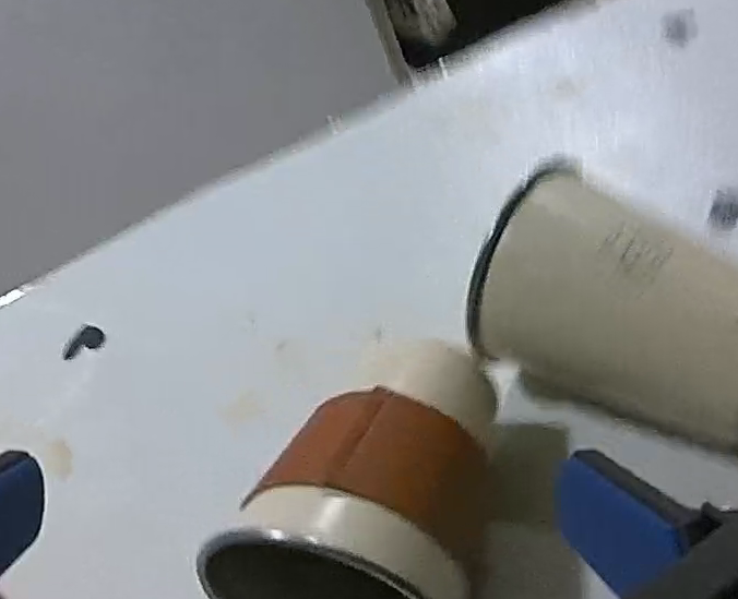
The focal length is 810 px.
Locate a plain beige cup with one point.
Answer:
[635,304]

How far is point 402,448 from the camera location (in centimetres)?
23.9

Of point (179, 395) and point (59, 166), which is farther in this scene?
point (59, 166)

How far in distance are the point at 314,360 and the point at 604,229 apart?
0.534ft

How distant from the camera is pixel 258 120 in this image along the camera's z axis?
1.164 metres

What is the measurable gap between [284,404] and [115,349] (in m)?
0.128

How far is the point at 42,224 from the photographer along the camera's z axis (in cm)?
112.3

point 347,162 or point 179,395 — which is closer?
point 179,395

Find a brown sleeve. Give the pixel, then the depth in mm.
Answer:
[378,448], 238 mm

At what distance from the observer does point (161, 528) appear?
337 millimetres

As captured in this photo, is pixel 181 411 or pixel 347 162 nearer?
pixel 181 411

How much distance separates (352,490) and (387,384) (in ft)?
0.170

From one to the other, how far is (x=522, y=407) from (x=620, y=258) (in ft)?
0.276

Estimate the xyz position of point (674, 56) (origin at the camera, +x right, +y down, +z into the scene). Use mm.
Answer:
(195, -151, 473)

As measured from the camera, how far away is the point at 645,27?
0.509 meters

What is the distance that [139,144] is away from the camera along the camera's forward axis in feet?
3.661

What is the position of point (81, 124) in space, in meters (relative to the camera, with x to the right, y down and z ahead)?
(-0.401, -0.243, 1.069)

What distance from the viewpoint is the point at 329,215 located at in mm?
468

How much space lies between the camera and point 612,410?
1.008 ft
